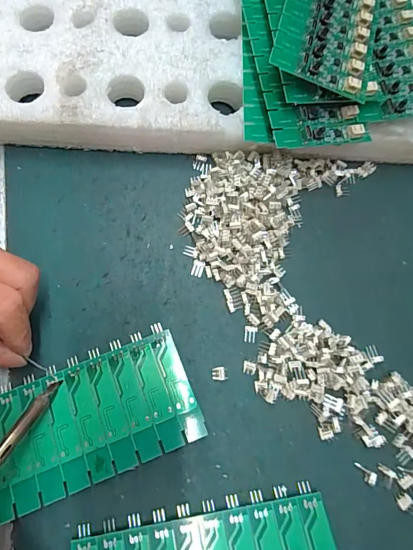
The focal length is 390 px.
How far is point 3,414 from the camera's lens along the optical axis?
0.724ft

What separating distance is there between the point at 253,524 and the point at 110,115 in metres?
0.257

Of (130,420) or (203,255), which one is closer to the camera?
(130,420)

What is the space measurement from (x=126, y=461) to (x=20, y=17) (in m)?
0.307

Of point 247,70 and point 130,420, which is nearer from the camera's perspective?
point 130,420

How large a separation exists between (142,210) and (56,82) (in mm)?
106

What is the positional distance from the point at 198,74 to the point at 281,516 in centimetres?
27.6

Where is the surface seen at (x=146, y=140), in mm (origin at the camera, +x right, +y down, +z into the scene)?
(-44, -96, 256)

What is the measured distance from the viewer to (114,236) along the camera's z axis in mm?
260

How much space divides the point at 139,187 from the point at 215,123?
69 millimetres

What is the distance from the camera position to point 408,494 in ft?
0.838

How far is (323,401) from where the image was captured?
255 mm

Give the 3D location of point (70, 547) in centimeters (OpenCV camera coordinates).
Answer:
(-7.7, 14.5, 22.0)

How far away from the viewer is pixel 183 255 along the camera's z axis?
265 millimetres

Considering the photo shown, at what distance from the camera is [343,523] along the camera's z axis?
250mm

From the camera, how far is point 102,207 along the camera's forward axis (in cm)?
26.2

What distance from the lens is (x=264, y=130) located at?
9.99 inches

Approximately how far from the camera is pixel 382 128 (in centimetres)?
26.7

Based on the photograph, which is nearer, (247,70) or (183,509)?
(183,509)

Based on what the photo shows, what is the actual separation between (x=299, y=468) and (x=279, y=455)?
0.042 ft

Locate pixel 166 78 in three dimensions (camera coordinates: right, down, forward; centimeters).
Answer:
(-3.0, -13.9, 25.3)
